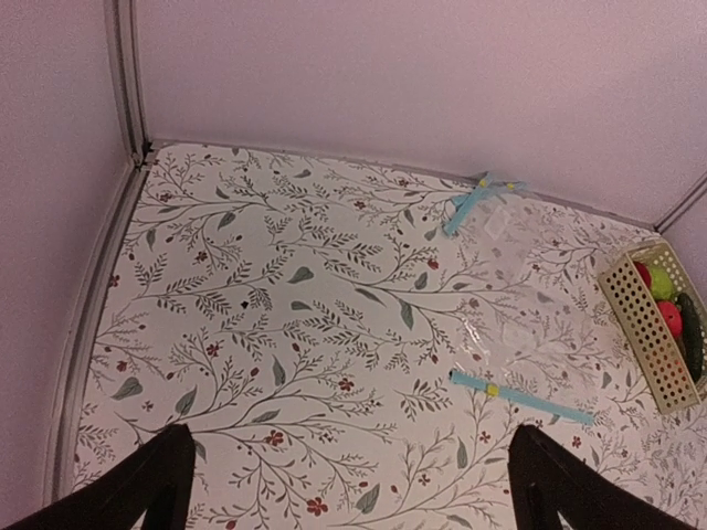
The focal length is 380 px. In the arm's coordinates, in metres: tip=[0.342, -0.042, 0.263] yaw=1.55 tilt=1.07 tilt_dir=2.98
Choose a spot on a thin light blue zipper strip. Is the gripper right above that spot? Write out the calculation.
Thin light blue zipper strip: pixel (460, 378)
Where the gripper would land: (280, 475)
Error right in the picture ~ 0.194 m
Error up in the picture ~ 0.109 m
Picture right, in the arm's axes = (cos(yaw), sin(yaw)) = (cos(1.55), sin(1.55)) = (0.021, 1.000)
Picture up, in the arm's axes = (-sin(yaw), cos(yaw)) = (-1.000, 0.021)
Move = error right * picture right + error up * picture up = 0.194 * (0.021, 1.000) + 0.109 * (-1.000, 0.021) = (-0.105, 0.196) m
Goal = tip + move = (0.342, -0.042) + (-0.105, 0.196) = (0.237, 0.154) m
Length of the move = sqrt((-0.105)**2 + 0.196**2) = 0.222 m
Lined up (within 0.02 m)? 0.222 >= 0.02, so no
